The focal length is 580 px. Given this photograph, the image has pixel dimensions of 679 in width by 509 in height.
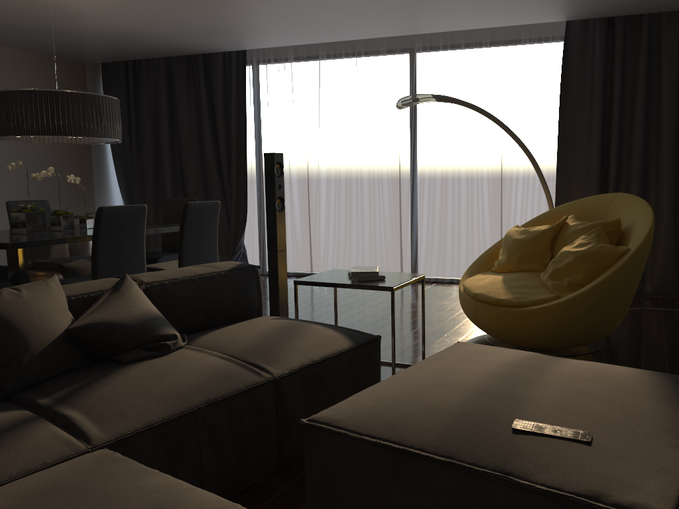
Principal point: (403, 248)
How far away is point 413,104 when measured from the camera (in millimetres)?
4523

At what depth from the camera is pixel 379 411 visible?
1757 mm

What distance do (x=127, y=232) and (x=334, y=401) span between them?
2057 millimetres

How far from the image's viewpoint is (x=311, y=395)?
2.28 metres

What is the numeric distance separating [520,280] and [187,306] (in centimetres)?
210

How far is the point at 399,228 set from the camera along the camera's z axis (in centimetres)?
638

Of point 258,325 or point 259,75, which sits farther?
point 259,75

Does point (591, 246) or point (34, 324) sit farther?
point (591, 246)

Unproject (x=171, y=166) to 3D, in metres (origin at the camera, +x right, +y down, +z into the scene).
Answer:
(-2.74, -0.97, 6.89)

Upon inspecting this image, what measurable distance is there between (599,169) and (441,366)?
377 cm

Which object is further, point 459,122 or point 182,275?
point 459,122

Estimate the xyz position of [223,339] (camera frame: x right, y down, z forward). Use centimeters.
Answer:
(-76, 38, 246)

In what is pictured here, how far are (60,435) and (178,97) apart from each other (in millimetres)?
5874

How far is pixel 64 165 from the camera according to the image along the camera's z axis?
662 cm

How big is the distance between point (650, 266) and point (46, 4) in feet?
18.3

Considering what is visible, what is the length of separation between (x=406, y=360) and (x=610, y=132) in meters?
3.11

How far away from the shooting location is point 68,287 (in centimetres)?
239

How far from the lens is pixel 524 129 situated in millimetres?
5892

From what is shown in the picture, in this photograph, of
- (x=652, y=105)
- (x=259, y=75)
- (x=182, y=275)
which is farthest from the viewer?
(x=259, y=75)

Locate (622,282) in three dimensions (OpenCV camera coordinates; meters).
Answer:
(1.23, 0.19, 3.28)

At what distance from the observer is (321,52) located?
21.0ft

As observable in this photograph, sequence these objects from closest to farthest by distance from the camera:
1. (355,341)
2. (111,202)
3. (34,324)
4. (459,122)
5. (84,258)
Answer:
1. (34,324)
2. (355,341)
3. (84,258)
4. (459,122)
5. (111,202)

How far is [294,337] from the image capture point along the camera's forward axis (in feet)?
8.26
